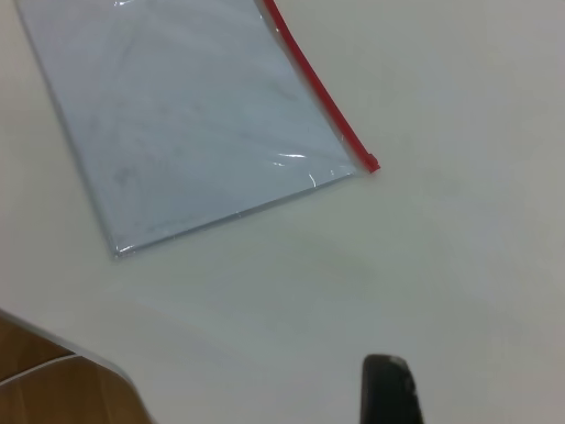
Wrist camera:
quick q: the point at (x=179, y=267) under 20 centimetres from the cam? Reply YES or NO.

NO

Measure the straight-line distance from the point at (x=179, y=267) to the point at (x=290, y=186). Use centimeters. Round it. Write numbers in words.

twelve centimetres

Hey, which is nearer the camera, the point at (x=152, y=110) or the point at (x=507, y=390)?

the point at (x=507, y=390)

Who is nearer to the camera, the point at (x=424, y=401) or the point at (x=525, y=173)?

the point at (x=424, y=401)

